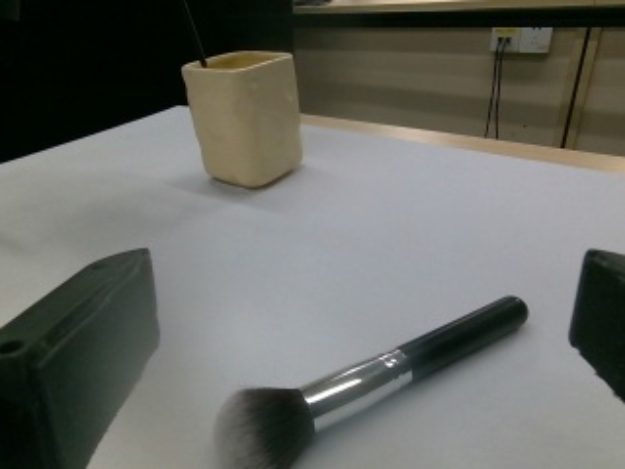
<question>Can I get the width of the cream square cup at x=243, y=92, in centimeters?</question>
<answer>9.5cm</answer>
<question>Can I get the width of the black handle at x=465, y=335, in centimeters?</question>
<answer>1.6cm</answer>
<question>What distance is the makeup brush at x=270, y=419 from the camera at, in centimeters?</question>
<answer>16.3cm</answer>
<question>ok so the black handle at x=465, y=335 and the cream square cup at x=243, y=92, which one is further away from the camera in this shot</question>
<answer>The cream square cup</answer>
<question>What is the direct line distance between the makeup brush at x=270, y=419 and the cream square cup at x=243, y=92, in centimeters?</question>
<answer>26.7cm</answer>
